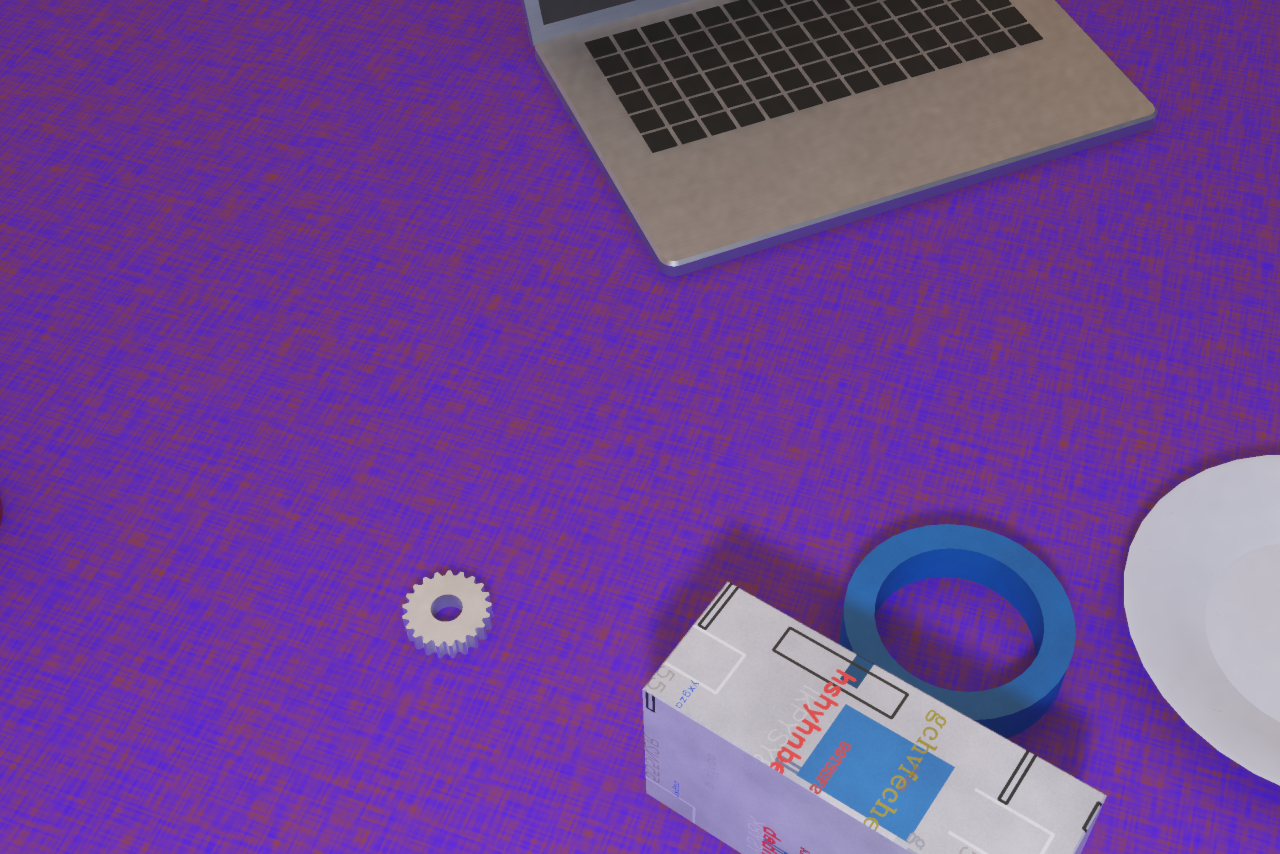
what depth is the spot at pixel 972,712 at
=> 27.7 in
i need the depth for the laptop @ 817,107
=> 38.4 in
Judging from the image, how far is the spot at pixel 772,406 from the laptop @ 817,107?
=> 8.9 in
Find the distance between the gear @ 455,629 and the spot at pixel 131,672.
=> 6.0 in
